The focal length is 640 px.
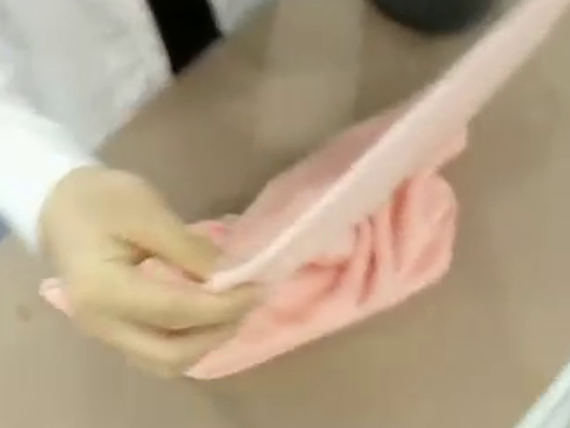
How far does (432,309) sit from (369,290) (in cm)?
9.6

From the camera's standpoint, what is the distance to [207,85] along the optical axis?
0.822 meters

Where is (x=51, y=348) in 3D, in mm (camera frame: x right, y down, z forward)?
(-272, 156, 698)

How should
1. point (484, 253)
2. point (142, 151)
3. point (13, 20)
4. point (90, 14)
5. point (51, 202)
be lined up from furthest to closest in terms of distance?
point (142, 151)
point (484, 253)
point (90, 14)
point (13, 20)
point (51, 202)

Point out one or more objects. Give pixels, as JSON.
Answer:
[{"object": "towel", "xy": [376, 202]}]

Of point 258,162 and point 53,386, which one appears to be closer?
point 53,386

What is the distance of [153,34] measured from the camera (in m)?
0.742

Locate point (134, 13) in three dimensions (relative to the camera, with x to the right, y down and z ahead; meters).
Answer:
(-0.164, -0.232, 0.688)

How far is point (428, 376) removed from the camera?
2.192ft

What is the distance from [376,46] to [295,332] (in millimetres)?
412

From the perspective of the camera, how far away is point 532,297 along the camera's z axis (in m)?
0.694

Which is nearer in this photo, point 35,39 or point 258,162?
point 35,39

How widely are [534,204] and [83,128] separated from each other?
1.844ft

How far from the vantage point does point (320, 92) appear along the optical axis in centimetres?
80.7

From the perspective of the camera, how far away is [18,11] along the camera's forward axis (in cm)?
59.6

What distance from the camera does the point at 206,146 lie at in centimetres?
78.7

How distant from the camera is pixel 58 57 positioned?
0.672 meters

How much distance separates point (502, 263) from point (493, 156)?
136 mm
